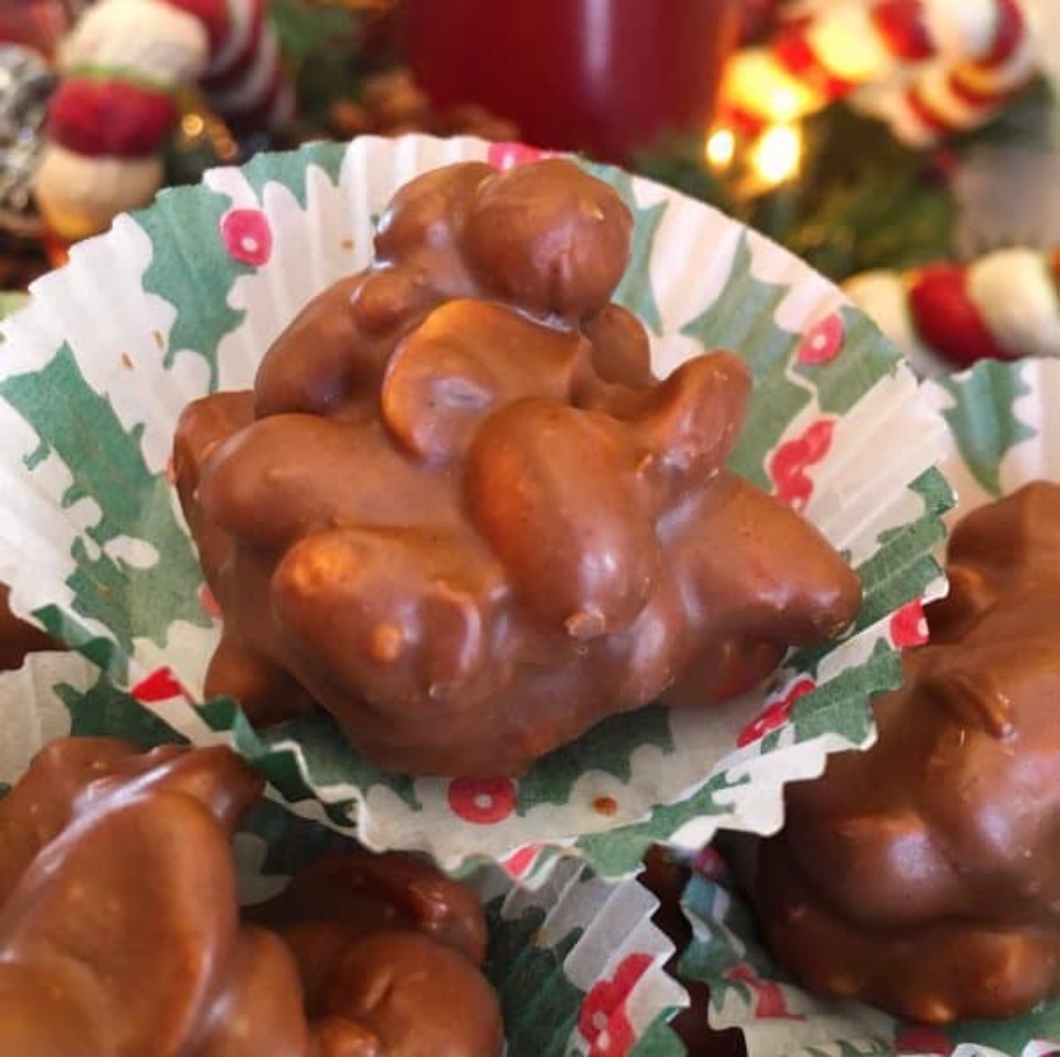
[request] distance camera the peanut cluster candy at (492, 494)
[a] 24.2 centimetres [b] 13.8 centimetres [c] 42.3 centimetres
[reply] b
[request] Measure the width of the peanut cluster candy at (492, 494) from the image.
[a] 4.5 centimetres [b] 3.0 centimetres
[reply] a
